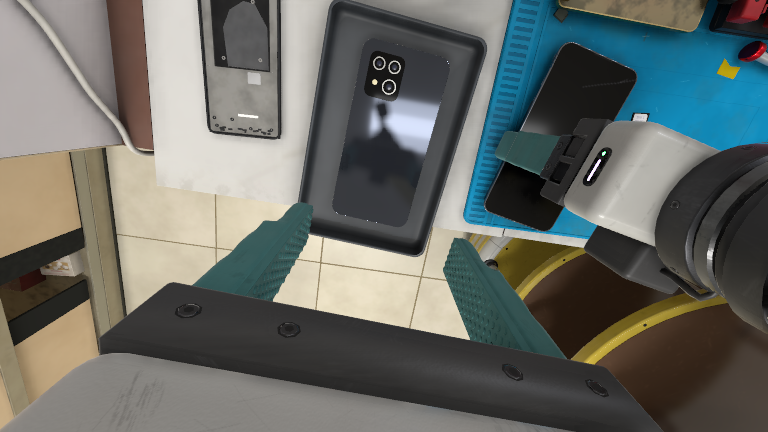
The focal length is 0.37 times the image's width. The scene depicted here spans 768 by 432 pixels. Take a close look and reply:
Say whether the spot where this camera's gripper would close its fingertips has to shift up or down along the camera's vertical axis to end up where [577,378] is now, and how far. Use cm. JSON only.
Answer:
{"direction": "down", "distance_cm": 2.4}

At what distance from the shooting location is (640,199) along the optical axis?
0.436 ft

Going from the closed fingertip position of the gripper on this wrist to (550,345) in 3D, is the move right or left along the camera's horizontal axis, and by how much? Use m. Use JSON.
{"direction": "right", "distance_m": 0.057}

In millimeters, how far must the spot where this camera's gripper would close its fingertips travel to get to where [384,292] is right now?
1095

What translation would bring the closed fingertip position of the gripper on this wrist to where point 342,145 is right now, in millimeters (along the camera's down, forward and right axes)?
(-80, 101, -37)

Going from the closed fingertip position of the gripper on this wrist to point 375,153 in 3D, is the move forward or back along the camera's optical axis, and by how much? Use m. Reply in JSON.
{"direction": "forward", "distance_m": 0.095}

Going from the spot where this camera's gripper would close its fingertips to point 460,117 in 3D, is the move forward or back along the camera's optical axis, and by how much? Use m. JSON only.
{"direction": "forward", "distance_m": 0.086}

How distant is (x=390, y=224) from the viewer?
302mm

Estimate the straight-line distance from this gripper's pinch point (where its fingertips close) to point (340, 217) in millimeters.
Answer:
131

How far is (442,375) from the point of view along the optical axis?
6.3 cm

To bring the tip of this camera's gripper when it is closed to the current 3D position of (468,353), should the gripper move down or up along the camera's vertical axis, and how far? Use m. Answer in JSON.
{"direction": "down", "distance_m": 0.018}

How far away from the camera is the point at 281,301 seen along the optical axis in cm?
125.0

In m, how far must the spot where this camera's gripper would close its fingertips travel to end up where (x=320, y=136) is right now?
0.143

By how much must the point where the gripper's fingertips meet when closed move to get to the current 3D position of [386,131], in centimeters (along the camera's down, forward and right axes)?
(-9.0, 8.9, 0.4)

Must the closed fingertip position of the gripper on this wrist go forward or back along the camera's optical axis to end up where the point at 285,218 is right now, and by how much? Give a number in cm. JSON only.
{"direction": "back", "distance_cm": 3.7}

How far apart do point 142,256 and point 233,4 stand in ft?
4.193

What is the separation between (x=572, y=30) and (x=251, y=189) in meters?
0.321

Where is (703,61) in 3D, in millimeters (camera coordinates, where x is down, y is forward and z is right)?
(-134, 265, 278)

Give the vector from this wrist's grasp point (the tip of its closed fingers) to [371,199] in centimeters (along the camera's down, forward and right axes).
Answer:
(-3.0, 10.9, -1.0)

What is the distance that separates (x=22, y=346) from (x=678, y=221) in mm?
1478
